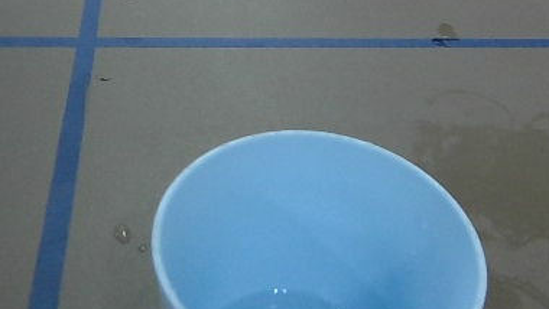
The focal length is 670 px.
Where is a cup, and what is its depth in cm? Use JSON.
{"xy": [321, 270], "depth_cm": 21.0}
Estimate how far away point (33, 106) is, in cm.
32.4
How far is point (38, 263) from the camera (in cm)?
24.7
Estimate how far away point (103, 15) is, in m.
0.404
